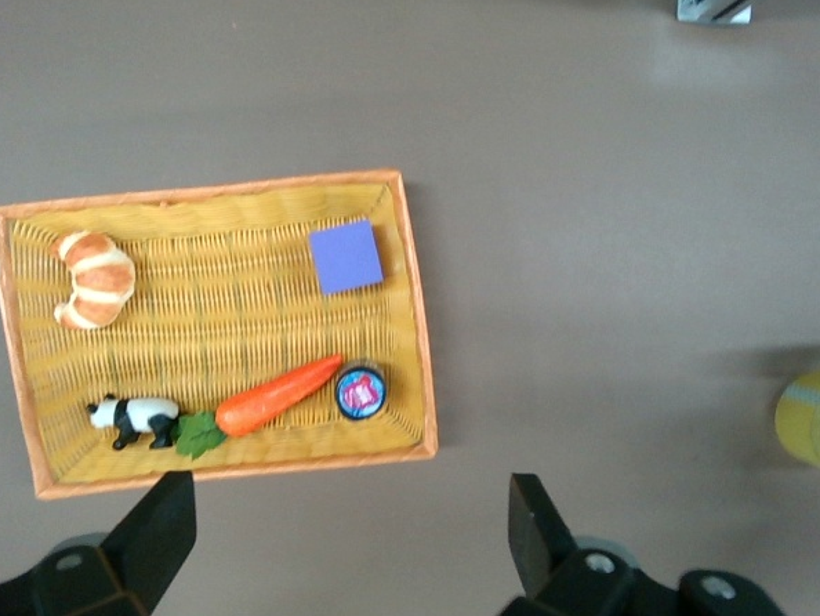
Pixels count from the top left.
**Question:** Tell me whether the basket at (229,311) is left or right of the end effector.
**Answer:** left

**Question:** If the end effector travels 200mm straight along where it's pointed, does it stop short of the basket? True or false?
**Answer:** true

